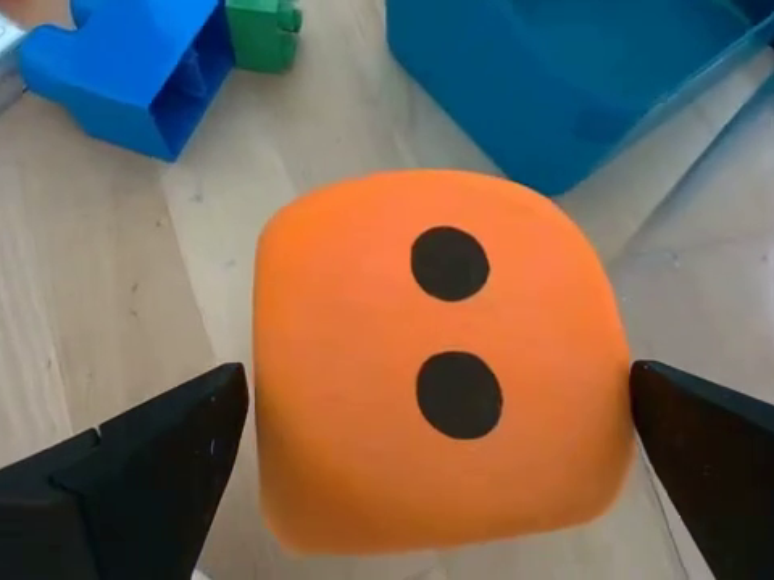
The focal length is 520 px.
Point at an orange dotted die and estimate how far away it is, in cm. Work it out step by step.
Location: (442, 413)
Edges: (429, 171), (451, 543)
Size in pixels = sqrt((451 - 429)^2 + (543 - 171)^2) = 373 px
Real size ≈ 7.4 cm
Distance = focal length * real size / size in pixels = 520 * 7.4 / 373 = 10.3 cm
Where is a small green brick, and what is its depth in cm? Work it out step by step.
Location: (257, 33)
Edges: (231, 36), (297, 36)
Size in pixels = 297 - 231 = 66 px
Real size ≈ 2.6 cm
Distance = focal length * real size / size in pixels = 520 * 2.6 / 66 = 20.5 cm
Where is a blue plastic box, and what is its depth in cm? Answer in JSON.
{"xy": [557, 74], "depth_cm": 15.5}
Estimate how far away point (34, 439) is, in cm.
16.3
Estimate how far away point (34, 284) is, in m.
0.180
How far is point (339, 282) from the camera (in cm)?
10.4
